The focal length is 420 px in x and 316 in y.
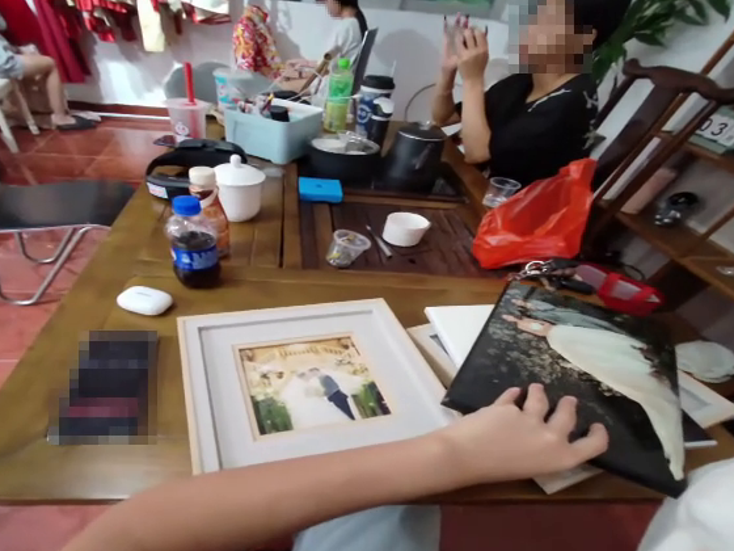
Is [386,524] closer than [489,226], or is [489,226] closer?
[386,524]

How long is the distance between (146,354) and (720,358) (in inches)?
78.26

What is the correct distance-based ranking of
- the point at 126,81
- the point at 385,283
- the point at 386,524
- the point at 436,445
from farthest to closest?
the point at 126,81
the point at 385,283
the point at 386,524
the point at 436,445

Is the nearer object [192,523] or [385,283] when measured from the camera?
[192,523]

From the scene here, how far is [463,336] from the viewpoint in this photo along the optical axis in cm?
52.0

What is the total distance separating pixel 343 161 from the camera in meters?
1.052

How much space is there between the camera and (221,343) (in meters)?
0.444

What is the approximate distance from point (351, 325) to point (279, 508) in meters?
0.297

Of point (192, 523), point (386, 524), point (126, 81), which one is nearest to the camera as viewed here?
point (192, 523)

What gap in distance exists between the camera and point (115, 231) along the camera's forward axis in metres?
0.658

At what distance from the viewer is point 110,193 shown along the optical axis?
1.643 m

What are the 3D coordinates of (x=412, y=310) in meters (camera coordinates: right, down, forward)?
(0.058, 0.066, 0.566)

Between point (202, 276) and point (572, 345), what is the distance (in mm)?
467

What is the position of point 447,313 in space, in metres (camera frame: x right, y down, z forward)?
(0.101, 0.069, 0.554)

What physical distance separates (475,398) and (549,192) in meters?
0.566

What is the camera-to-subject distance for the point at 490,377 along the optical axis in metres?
0.414

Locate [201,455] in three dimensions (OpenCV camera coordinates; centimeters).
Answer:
(-13.9, 20.2, 31.3)

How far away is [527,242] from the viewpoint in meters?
0.775

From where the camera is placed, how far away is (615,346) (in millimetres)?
505

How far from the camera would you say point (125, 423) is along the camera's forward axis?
1.178 ft

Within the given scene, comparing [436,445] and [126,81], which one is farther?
[126,81]

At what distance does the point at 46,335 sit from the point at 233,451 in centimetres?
29.7

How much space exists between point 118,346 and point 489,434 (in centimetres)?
40.8
